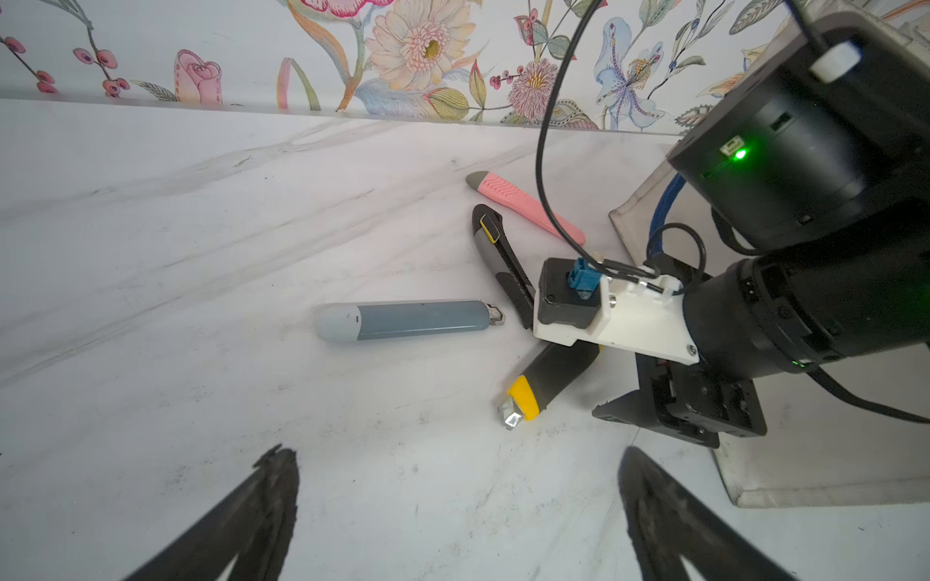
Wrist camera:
Operator: Nearer to the end effector: the black-and-grey cutter located at (498,256) or the pink cutter located at (524,206)?
Robot: The black-and-grey cutter
Operator: Does the grey-blue cutter located at (417,320) appear on the left or right relative to the tool tip?
Robot: Left
Operator: Tell me the distance from the camera to the grey-blue cutter located at (417,320).
Robot: 27.6 centimeters
